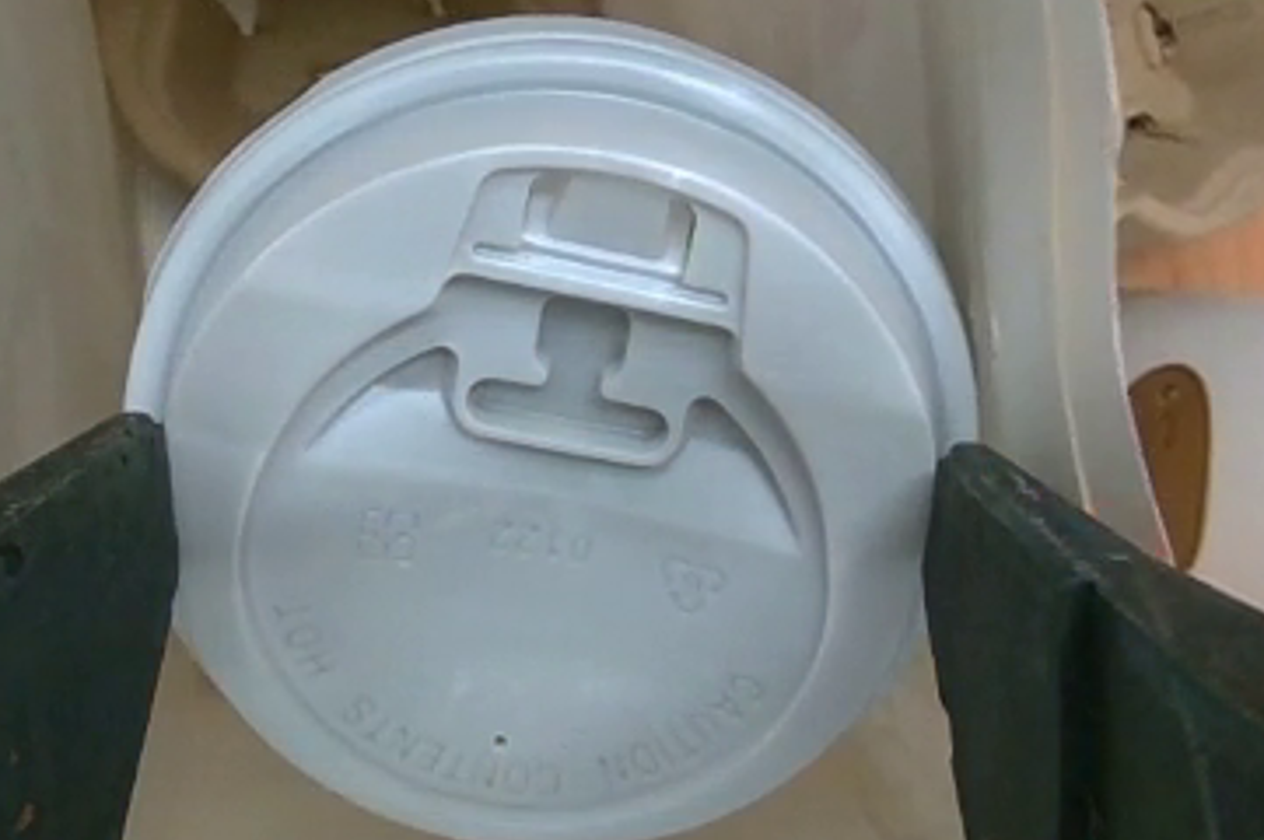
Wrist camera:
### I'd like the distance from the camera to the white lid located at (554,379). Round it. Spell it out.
fourteen centimetres

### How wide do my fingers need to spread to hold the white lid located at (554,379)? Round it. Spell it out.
eight centimetres

